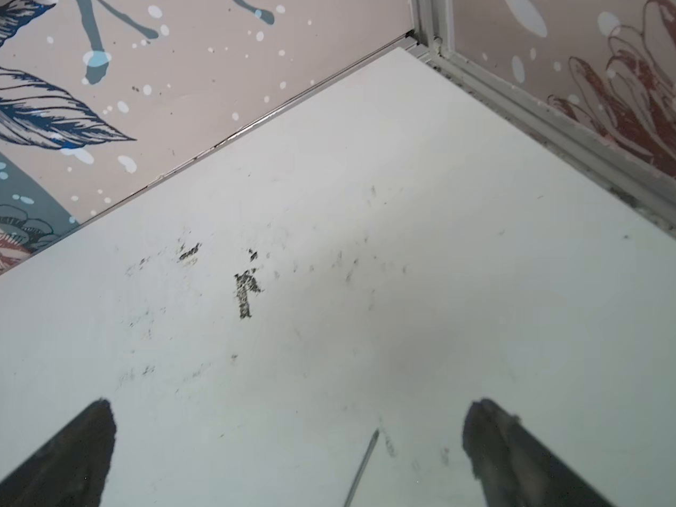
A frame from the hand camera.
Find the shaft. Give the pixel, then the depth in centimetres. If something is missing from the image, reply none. [358, 474], 21.7 cm
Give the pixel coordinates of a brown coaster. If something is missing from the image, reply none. none
